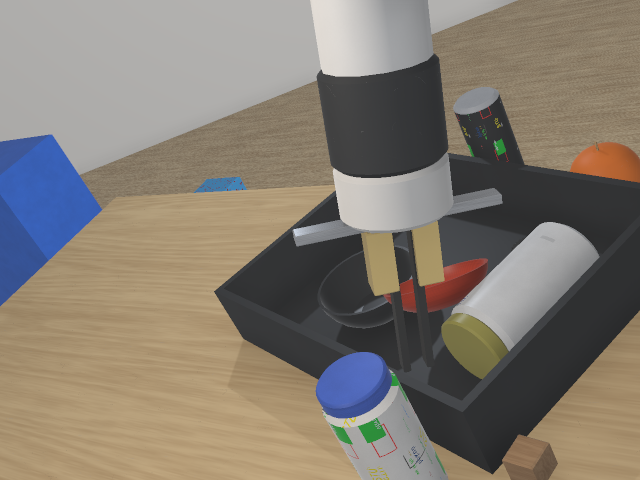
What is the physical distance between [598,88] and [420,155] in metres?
2.694

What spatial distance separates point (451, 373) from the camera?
82.6 centimetres

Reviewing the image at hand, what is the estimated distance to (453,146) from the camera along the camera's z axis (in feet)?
9.982

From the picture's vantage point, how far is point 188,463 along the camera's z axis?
88.8 centimetres

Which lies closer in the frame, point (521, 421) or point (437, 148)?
point (437, 148)

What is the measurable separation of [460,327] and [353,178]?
343mm

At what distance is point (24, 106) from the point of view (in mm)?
4309

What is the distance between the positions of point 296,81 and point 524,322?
3.512 metres

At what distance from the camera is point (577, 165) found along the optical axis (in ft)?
2.976

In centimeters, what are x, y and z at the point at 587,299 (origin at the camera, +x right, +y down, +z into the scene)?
(22.8, 5.1, 74.3)

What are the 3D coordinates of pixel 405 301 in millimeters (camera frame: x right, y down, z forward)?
(79, 57, 804)

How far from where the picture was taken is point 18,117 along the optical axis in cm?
434.4

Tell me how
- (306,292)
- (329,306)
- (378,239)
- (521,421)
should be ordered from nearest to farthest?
(378,239)
(521,421)
(329,306)
(306,292)

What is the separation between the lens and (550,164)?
2.684m

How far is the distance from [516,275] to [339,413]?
0.229 meters

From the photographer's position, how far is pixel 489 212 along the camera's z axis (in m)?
1.019

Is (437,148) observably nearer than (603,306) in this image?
Yes
